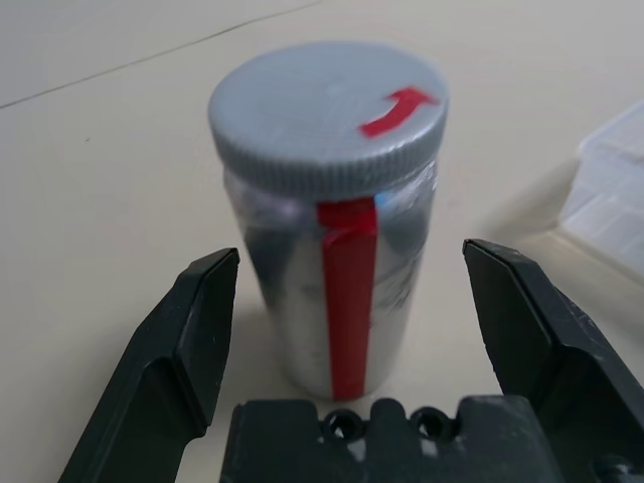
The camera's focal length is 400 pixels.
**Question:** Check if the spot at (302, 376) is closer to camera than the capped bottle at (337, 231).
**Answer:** no

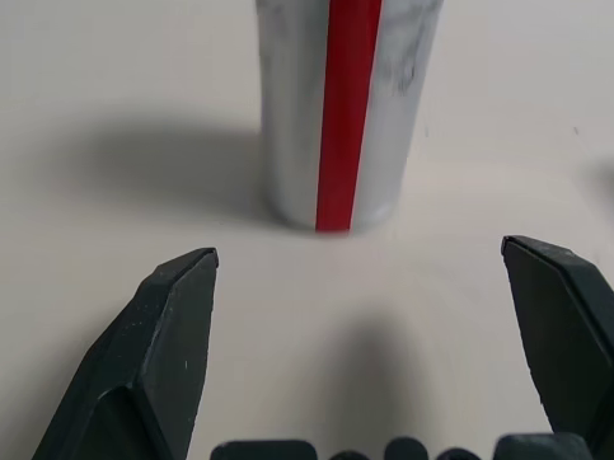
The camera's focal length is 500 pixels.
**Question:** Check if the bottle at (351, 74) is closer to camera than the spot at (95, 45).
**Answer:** yes

